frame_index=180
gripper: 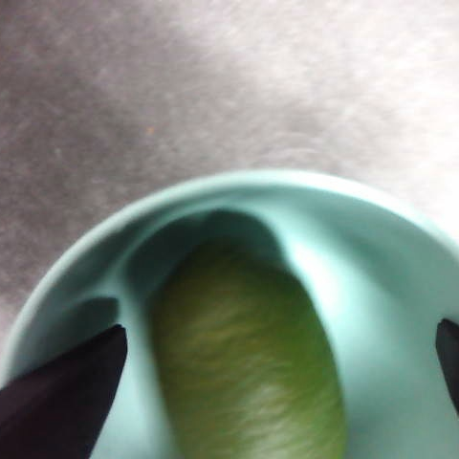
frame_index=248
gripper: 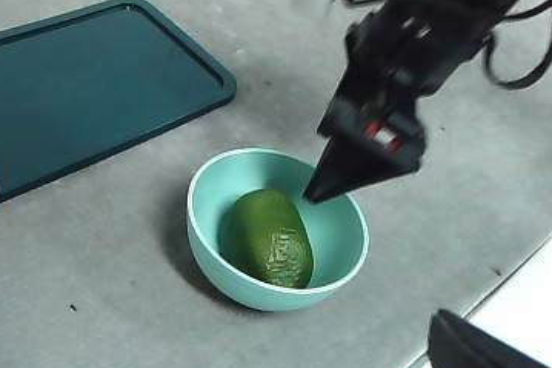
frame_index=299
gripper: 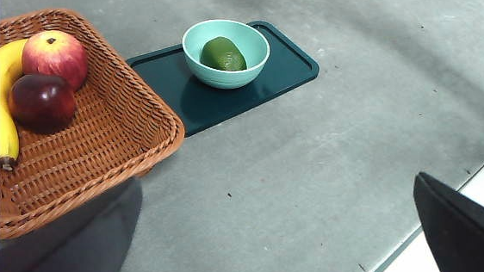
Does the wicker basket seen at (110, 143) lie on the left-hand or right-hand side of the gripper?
Left, judging by the image.
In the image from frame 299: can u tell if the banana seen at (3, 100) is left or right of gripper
Left, as far as I can tell.
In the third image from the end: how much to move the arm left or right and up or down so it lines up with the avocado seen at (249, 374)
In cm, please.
1 cm to the left and 0 cm down, then it's aligned.
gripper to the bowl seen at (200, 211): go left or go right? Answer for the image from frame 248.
Pretty sure it's right.
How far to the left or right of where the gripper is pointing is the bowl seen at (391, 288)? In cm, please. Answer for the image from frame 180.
Best guess: 4 cm to the right.
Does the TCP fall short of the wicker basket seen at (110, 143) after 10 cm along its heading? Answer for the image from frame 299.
yes
